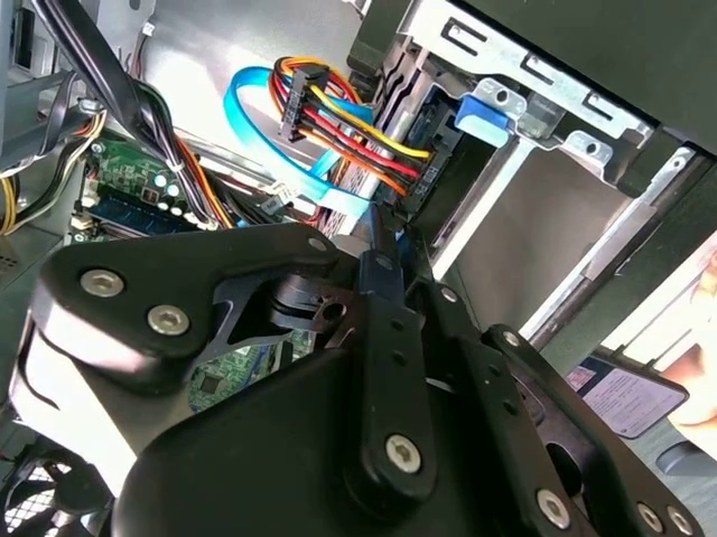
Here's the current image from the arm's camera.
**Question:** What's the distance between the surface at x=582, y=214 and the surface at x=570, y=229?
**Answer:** About 8 mm

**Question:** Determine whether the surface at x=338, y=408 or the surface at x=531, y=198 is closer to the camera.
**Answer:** The surface at x=338, y=408

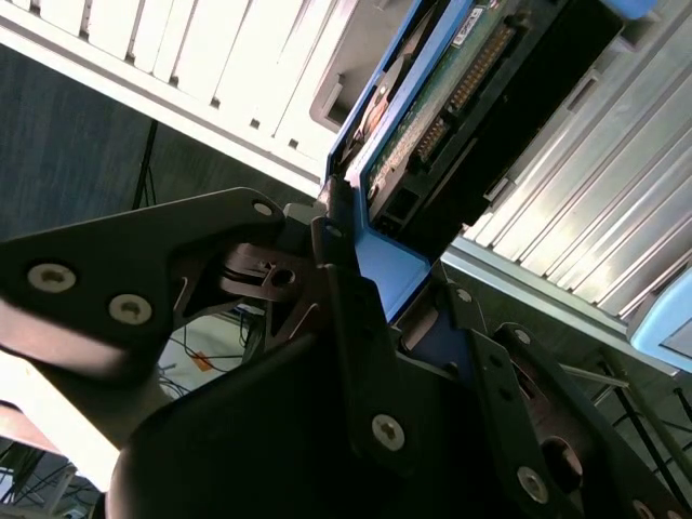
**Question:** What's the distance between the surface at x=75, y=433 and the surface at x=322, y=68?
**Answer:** About 367 mm

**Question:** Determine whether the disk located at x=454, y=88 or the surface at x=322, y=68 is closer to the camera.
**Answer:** The disk located at x=454, y=88

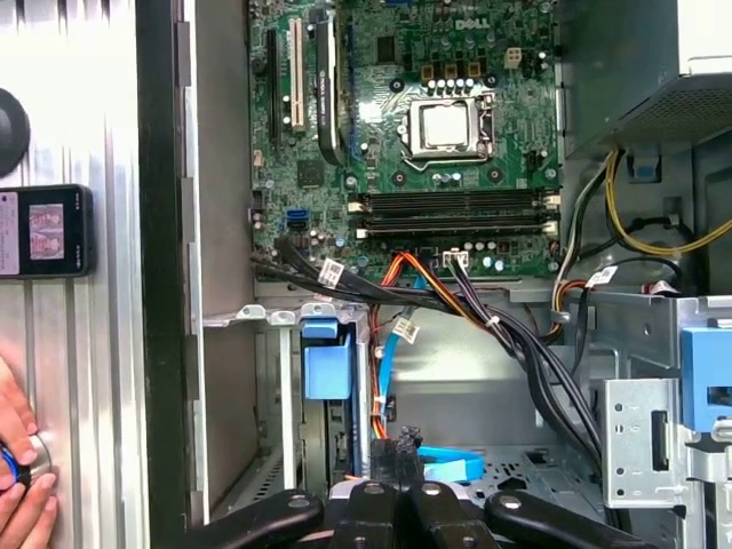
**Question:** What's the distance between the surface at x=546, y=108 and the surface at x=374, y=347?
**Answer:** About 231 mm

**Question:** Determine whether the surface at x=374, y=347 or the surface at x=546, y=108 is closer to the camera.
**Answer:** The surface at x=374, y=347

